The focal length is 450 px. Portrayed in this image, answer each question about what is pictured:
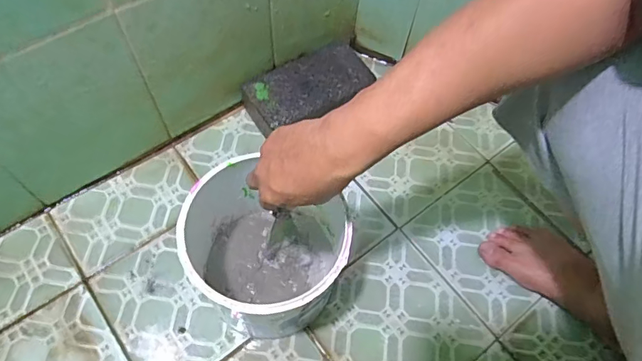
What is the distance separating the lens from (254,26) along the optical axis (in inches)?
26.19

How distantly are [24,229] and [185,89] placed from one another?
307 millimetres

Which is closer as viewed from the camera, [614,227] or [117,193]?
[614,227]

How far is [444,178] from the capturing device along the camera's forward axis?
2.404 feet

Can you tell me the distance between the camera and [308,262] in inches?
23.97

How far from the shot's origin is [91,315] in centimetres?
59.8

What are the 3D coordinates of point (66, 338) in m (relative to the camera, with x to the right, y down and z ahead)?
(-0.330, 0.205, 0.580)

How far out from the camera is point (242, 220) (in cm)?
63.5

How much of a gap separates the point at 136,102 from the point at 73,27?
14.6cm

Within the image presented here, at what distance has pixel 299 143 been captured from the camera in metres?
0.394

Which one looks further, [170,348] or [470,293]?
[470,293]

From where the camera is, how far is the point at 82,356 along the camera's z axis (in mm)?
568

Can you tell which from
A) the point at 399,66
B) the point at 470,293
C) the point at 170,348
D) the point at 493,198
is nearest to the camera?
the point at 399,66

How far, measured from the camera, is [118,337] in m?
0.587

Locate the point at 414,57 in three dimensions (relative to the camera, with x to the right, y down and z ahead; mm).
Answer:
(72, -95, 345)

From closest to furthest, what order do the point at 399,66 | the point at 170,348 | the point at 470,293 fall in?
the point at 399,66 < the point at 170,348 < the point at 470,293

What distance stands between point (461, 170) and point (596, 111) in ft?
1.276

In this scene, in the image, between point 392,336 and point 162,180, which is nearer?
point 392,336

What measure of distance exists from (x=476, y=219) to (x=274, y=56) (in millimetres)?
418

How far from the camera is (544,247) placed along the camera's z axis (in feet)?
2.140

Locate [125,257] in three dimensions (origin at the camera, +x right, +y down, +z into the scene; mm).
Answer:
(-278, 109, 636)

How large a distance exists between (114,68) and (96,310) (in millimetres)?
321

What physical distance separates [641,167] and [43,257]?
0.705 meters
